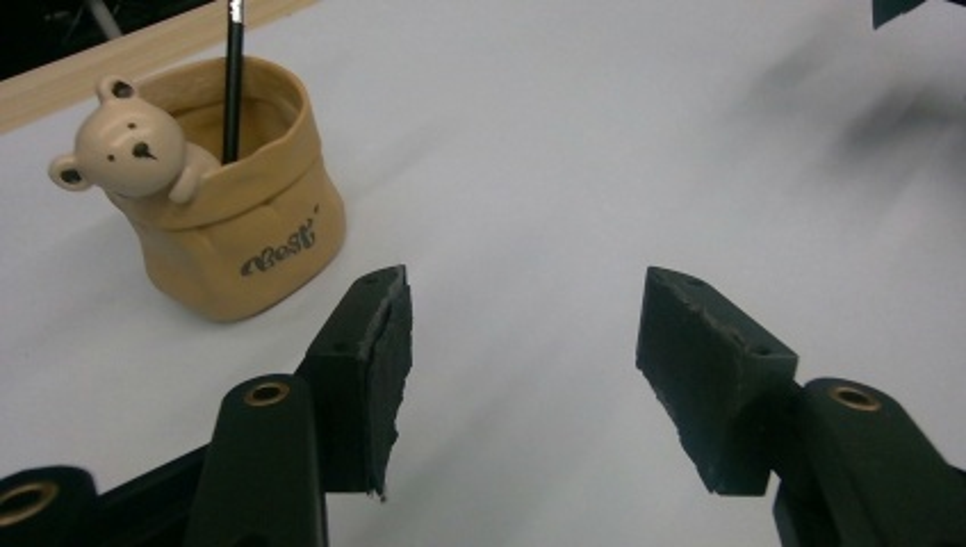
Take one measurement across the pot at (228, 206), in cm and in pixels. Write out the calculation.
Real size: about 10.3 cm
Edge pixels: (127, 80), (317, 274)
Size in the image = sqrt((317 - 127)^2 + (274 - 80)^2) = 272 px
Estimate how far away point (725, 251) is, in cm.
25.1
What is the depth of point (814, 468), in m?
0.061
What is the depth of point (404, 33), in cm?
35.3
